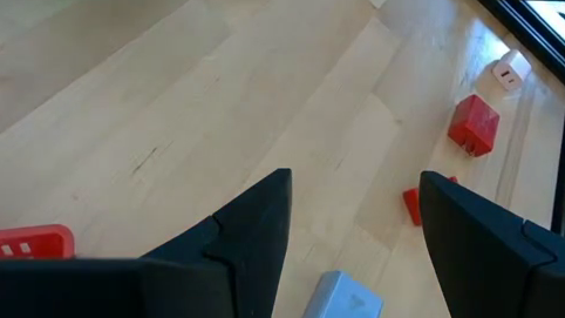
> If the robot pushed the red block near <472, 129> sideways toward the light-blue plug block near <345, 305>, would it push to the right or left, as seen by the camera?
left
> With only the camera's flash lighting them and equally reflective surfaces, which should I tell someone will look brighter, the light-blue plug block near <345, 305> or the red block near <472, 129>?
the light-blue plug block
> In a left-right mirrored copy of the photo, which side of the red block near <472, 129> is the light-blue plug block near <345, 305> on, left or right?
right
